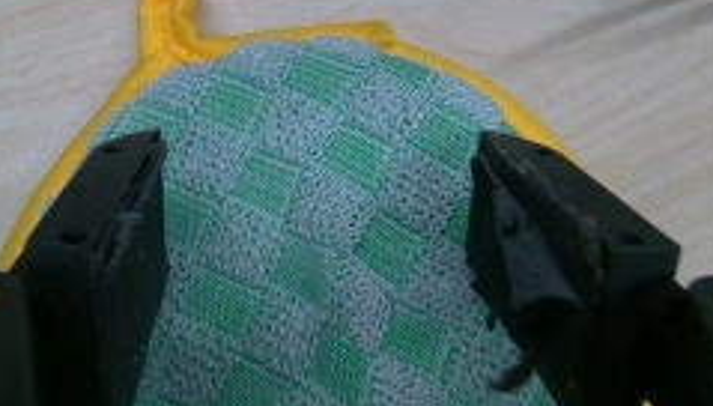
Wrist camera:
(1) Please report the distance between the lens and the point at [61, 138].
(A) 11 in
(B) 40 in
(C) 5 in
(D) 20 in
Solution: (C) 5 in
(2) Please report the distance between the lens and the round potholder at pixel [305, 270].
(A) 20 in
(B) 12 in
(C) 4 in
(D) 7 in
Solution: (C) 4 in
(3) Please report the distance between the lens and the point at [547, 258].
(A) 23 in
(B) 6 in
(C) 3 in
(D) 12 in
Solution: (C) 3 in
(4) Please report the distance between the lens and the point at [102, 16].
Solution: 6 in
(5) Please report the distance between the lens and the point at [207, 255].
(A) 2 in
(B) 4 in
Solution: (B) 4 in
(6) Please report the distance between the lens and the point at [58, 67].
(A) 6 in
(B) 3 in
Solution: (A) 6 in
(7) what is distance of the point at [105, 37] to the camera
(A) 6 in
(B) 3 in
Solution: (A) 6 in
